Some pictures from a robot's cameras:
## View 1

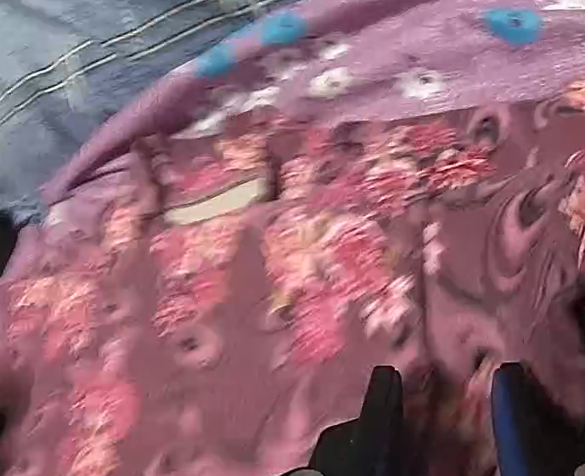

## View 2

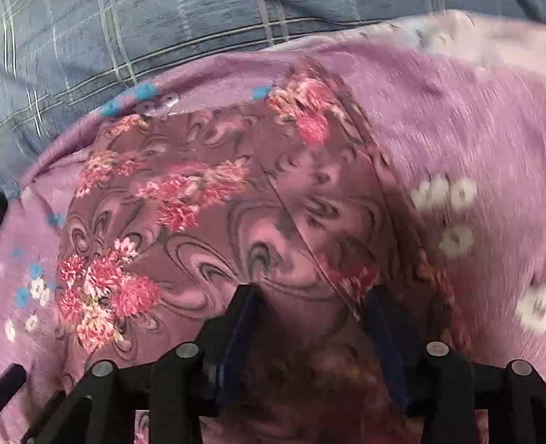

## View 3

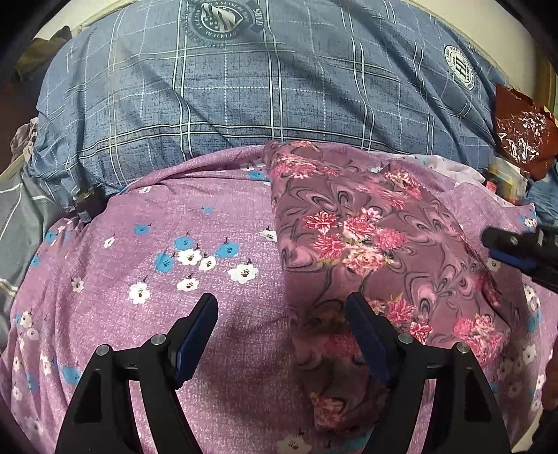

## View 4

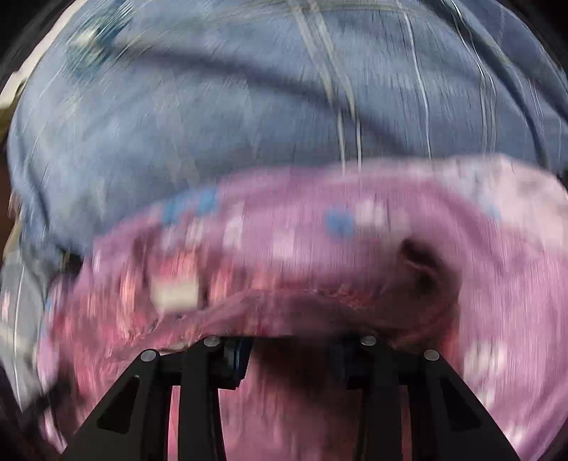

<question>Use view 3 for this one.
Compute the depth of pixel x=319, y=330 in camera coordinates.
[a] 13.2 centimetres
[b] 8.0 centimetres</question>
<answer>[a] 13.2 centimetres</answer>
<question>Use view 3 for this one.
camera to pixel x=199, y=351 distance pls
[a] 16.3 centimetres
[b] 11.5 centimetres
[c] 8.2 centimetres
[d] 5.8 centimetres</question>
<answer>[c] 8.2 centimetres</answer>
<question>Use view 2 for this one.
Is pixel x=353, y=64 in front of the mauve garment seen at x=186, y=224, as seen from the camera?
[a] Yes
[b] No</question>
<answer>[b] No</answer>
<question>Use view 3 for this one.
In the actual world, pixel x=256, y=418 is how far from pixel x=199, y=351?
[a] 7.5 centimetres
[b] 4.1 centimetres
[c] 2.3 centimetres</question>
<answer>[a] 7.5 centimetres</answer>
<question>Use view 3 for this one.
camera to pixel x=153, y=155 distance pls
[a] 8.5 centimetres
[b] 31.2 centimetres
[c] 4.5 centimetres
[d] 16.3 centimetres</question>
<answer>[b] 31.2 centimetres</answer>
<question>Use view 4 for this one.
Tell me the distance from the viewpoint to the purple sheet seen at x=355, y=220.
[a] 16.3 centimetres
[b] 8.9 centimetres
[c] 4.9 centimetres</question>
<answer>[a] 16.3 centimetres</answer>
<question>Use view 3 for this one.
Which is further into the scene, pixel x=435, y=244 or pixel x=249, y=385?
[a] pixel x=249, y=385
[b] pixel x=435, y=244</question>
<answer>[b] pixel x=435, y=244</answer>
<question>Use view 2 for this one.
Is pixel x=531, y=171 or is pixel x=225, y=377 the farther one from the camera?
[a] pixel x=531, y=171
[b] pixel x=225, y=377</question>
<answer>[a] pixel x=531, y=171</answer>
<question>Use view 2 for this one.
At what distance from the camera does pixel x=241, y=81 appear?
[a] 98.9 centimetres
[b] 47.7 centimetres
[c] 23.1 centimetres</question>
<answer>[c] 23.1 centimetres</answer>
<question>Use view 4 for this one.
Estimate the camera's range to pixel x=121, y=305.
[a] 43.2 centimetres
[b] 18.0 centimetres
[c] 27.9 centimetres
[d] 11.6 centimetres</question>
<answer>[b] 18.0 centimetres</answer>
